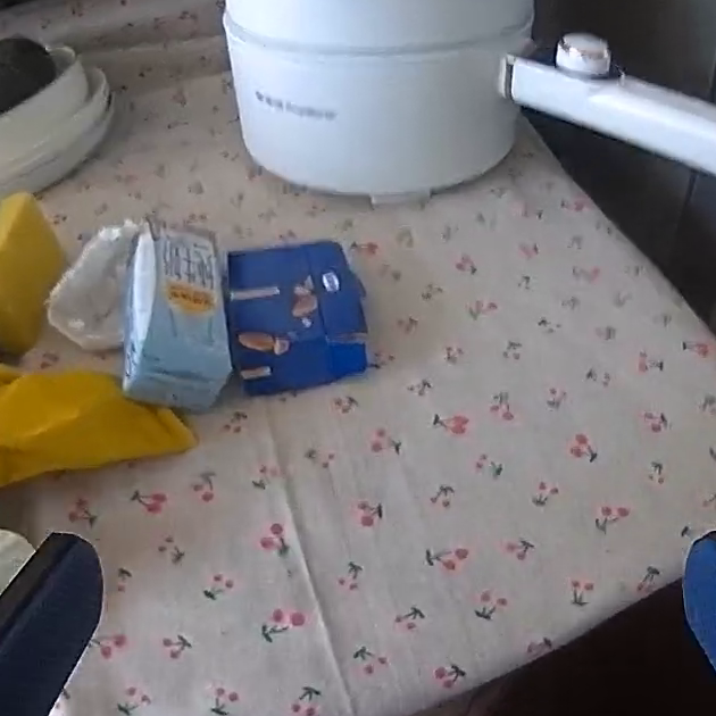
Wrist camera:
### Ignore everything else; how wide is the light blue carton at [179, 361]? A rough figure will do.
About 52 mm, judging by the image.

### I'd like to know which is nearer the camera: the light blue carton at [179, 361] or the dark green squash.
Pretty sure it's the light blue carton.

### What is the depth value of the yellow wrapper at [22, 429]? A rough figure will do.
Looks like 285 mm.

